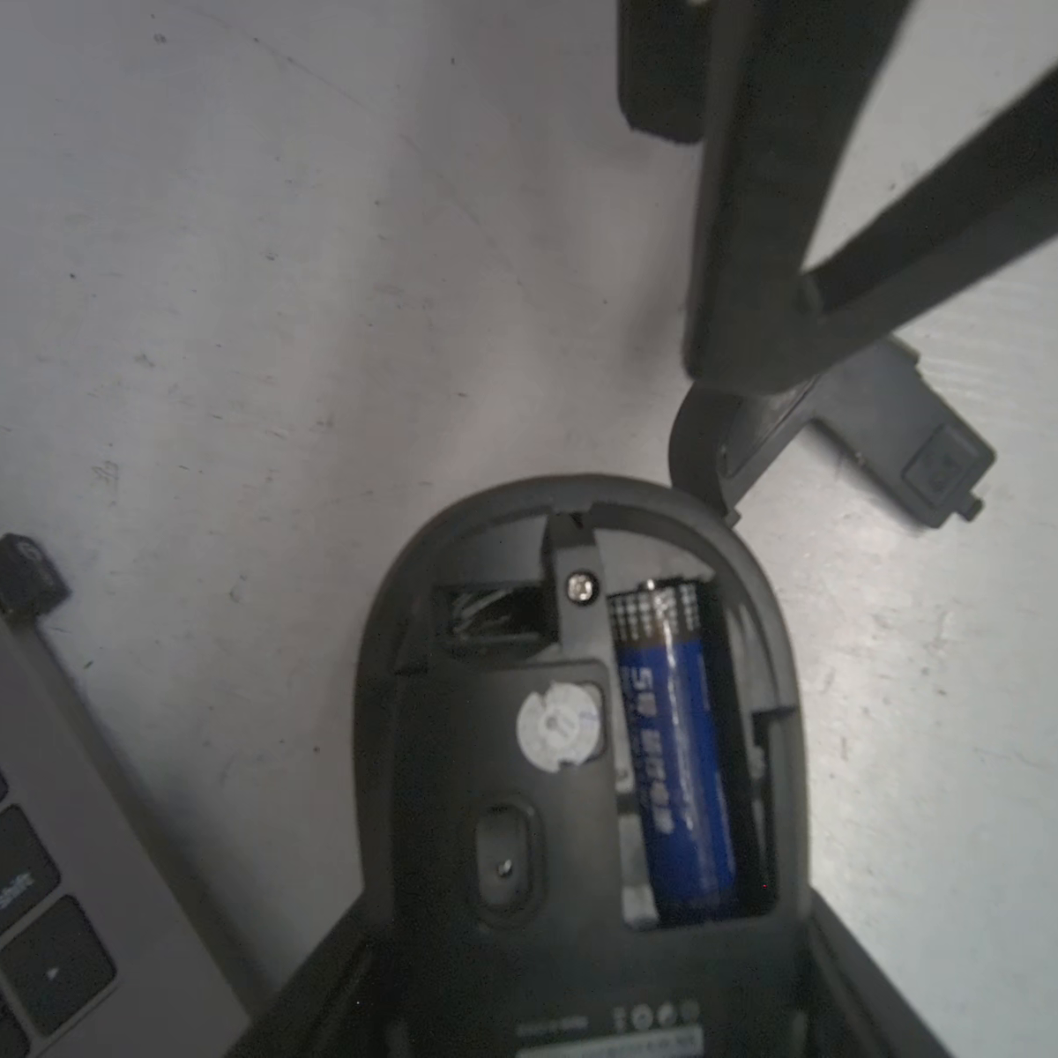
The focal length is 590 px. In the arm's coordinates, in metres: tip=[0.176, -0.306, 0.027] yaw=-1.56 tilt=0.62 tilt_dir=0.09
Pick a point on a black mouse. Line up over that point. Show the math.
Black mouse: pixel (576, 732)
Where the gripper would land: (535, 883)
Gap right in the picture ≈ 0.006 m
Gap up in the picture ≈ 0.025 m
Picture right, in the arm's axes = (cos(yaw), sin(yaw)) = (cos(-1.56), sin(-1.56)) = (0.011, -1.000)
Picture up, in the arm's axes = (-sin(yaw), cos(yaw)) = (1.000, 0.011)
Move = gap right × picture right + gap up × picture up = 0.006 × (0.011, -1.000) + 0.025 × (1.000, 0.011) = (0.025, -0.006) m
New position = tip + move = (0.176, -0.306) + (0.025, -0.006) = (0.201, -0.312) m
Length of the move = √(0.025² + (-0.006)²) = 0.026 m
Lined up before the move (within 0.02 m)? 0.026 ≥ 0.02, so no
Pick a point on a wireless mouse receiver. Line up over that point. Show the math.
Wireless mouse receiver: pixel (22, 574)
Where the gripper would land: (535, 883)
Gap right in the picture ≈ -0.101 m
Gap up in the picture ≈ 0.049 m
Picture right, in the arm's axes = (cos(yaw), sin(yaw)) = (cos(-1.56), sin(-1.56)) = (0.011, -1.000)
Picture up, in the arm's axes = (-sin(yaw), cos(yaw)) = (1.000, 0.011)
Move = gap right × picture right + gap up × picture up = -0.101 × (0.011, -1.000) + 0.049 × (1.000, 0.011) = (0.048, 0.102) m
New position = tip + move = (0.176, -0.306) + (0.048, 0.102) = (0.224, -0.204) m
Length of the move = √(0.048² + 0.102²) = 0.113 m
Lined up before the move (within 0.02 m)? 0.113 ≥ 0.02, so no
